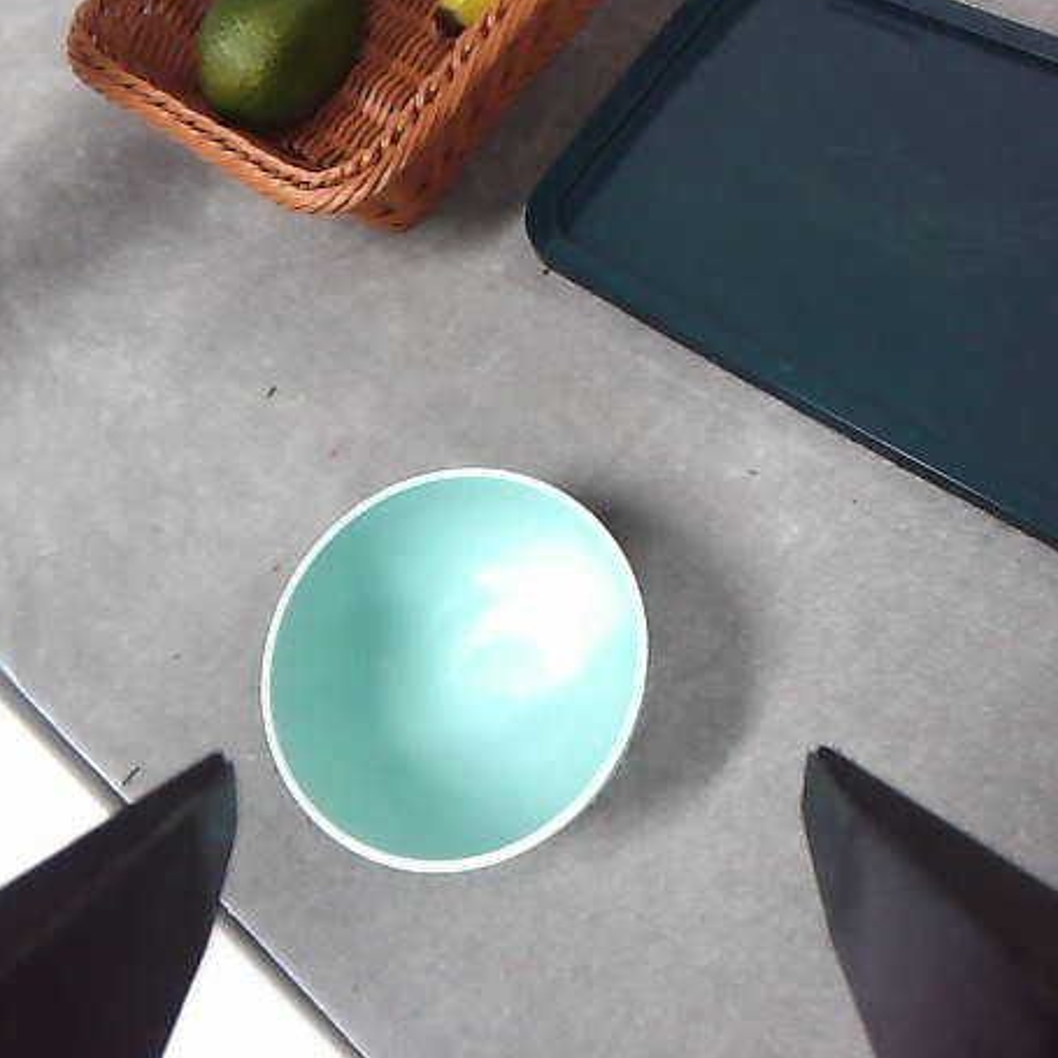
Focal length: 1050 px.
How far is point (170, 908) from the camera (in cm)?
10.3
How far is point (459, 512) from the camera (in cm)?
34.3
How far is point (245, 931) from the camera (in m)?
0.36
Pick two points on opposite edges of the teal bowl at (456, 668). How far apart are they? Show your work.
Actual size ≈ 12.1 cm
Edges: (454, 470), (454, 873)
Size in the image = 873 - 470 = 403 px
